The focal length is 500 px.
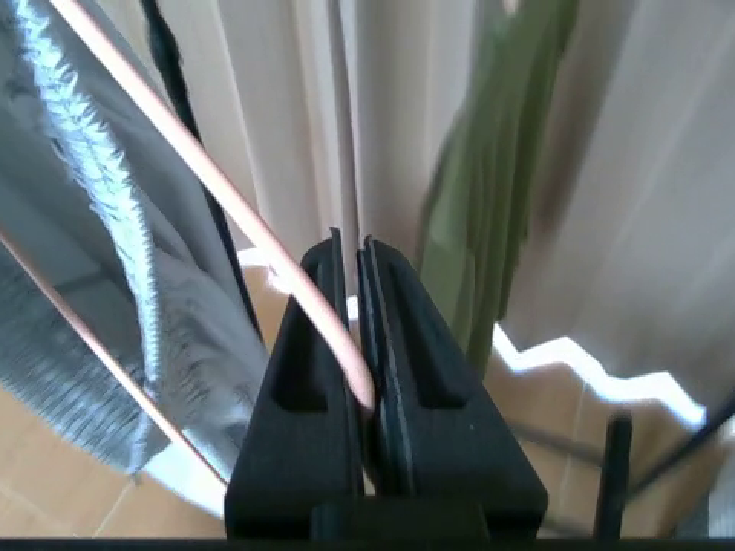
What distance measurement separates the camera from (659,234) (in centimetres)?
81.3

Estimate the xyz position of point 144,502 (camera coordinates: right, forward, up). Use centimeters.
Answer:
(-48.0, 102.7, -49.0)

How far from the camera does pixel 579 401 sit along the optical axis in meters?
1.09

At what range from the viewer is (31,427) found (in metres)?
1.13

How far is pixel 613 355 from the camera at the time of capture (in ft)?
3.58

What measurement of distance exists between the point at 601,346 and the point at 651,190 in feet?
1.41

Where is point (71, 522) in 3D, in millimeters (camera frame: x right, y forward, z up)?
(-634, 1001, -531)

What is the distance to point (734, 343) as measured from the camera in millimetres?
938

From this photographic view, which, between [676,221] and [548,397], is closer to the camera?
[676,221]

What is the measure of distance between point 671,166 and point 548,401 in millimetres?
557

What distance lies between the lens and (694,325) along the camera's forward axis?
3.083ft

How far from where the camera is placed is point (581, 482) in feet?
3.27

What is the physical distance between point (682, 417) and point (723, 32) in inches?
30.72

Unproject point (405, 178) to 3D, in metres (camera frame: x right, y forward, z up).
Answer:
(0.065, 0.928, 0.179)

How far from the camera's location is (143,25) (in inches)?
29.44

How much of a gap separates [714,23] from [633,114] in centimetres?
12.4

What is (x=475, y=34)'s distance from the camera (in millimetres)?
666

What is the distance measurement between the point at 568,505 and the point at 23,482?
3.794ft

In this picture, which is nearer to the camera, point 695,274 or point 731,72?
point 731,72

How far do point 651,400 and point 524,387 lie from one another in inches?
9.81

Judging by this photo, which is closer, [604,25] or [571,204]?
[604,25]
